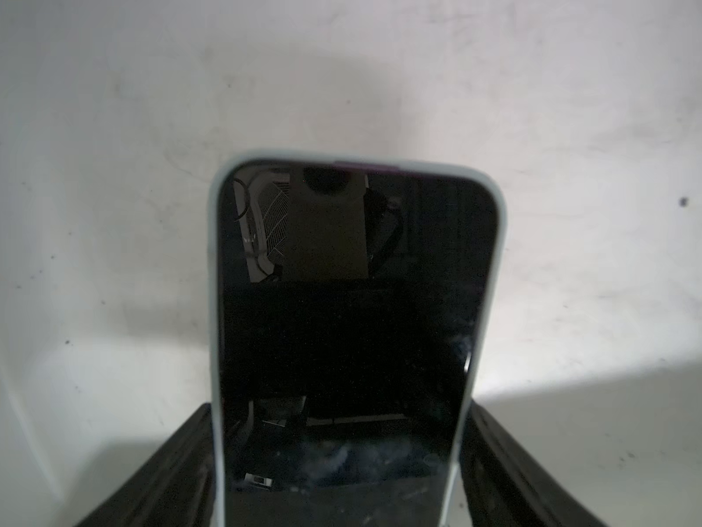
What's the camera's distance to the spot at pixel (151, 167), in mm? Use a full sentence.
The spot at pixel (151, 167) has a depth from the camera of 95 mm.
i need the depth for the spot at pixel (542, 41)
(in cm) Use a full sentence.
The depth of the spot at pixel (542, 41) is 10.2 cm.
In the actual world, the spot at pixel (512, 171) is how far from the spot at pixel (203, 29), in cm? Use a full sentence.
The Euclidean distance from the spot at pixel (512, 171) to the spot at pixel (203, 29) measures 11.3 cm.
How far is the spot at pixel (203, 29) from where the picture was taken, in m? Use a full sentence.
The spot at pixel (203, 29) is at a depth of 0.087 m.
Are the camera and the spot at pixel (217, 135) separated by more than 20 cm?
no
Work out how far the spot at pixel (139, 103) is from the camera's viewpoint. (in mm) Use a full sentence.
Seen from the camera, the spot at pixel (139, 103) lies at a depth of 90 mm.
